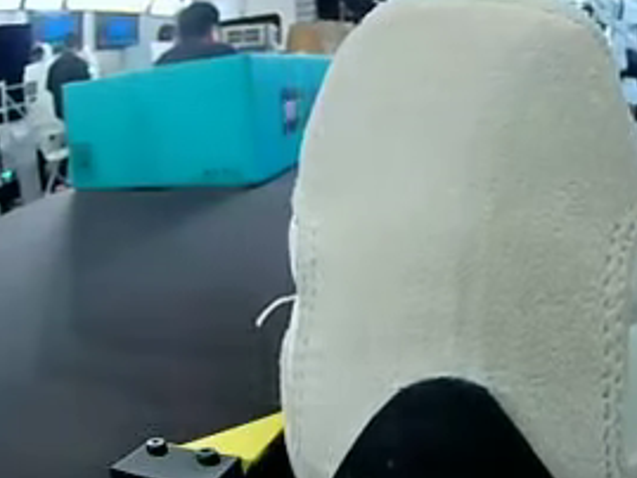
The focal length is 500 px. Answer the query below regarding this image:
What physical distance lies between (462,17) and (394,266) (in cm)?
3.9

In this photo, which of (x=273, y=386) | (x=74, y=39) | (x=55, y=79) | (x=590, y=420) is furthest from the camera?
(x=74, y=39)

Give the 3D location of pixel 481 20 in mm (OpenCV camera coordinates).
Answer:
(23, -34, 68)

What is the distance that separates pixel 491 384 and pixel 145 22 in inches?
271.40

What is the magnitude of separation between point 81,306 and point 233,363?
0.130 metres

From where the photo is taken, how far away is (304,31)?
2.138 meters

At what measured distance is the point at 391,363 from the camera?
0.071 metres

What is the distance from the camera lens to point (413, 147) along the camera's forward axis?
0.233ft

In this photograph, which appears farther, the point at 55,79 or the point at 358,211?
the point at 55,79

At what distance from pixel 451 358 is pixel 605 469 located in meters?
0.030

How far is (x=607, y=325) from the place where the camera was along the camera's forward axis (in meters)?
0.061

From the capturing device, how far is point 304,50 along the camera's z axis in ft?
7.082

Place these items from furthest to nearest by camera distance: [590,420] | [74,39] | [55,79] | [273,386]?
1. [74,39]
2. [55,79]
3. [273,386]
4. [590,420]

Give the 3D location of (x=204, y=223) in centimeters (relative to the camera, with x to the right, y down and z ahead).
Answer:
(-9.8, -1.2, 42.2)

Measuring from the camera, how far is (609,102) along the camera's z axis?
6.4 centimetres

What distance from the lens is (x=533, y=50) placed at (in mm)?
65

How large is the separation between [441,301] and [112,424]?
161 millimetres

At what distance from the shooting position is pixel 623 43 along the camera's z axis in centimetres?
240.8

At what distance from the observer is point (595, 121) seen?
63 millimetres

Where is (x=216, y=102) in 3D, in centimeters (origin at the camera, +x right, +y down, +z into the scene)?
(-11.5, -14.2, 51.9)

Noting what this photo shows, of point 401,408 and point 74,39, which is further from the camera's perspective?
point 74,39
